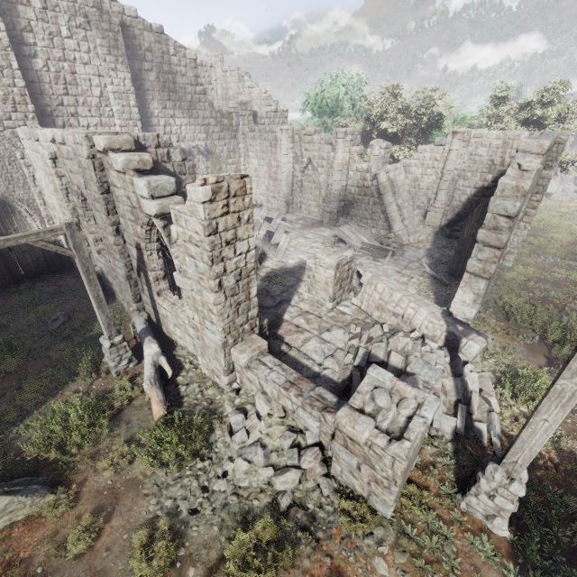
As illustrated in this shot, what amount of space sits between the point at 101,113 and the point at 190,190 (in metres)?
15.9

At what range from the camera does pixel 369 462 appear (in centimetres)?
515

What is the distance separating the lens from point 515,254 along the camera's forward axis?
47.1 ft

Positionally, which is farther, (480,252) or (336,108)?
(336,108)

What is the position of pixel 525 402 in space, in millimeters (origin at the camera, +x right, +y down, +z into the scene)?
(6079, 2929, 7410)

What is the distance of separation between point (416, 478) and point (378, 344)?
137 inches

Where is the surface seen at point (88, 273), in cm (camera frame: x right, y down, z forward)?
(-525, -39, 759)

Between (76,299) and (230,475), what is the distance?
1229 cm

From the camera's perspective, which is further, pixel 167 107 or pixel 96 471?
pixel 167 107

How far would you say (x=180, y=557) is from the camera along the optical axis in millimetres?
5008

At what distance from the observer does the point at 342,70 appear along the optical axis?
3150 centimetres

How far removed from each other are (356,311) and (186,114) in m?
18.2

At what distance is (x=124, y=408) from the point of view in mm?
7867

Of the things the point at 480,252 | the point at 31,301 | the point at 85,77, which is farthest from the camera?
the point at 85,77

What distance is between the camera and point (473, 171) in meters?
18.5

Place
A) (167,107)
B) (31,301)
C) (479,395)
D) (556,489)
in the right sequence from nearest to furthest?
(556,489)
(479,395)
(31,301)
(167,107)

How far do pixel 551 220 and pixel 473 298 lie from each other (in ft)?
55.6

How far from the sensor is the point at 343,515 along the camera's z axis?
18.0 feet

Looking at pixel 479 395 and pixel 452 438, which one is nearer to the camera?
pixel 452 438

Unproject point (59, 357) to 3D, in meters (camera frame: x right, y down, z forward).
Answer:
(-7.75, 2.34, 9.79)

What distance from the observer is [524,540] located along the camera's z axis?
513cm

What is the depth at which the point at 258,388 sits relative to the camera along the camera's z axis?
7.55m

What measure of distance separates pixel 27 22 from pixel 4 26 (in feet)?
3.69
